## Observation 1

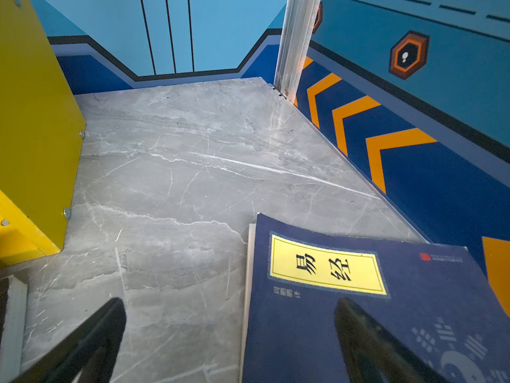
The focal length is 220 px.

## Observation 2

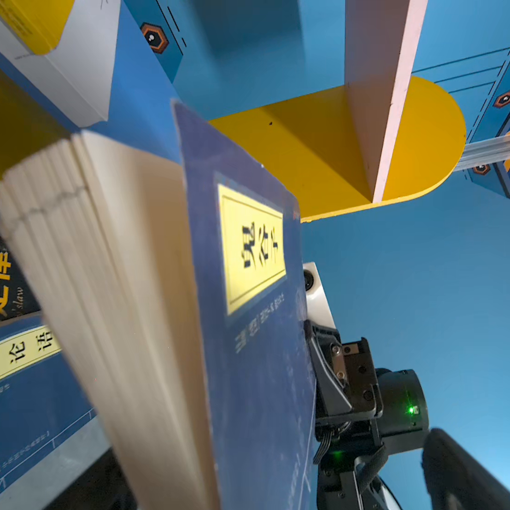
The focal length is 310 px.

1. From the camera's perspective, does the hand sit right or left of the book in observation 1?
Left
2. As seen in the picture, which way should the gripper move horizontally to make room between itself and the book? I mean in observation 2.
Right
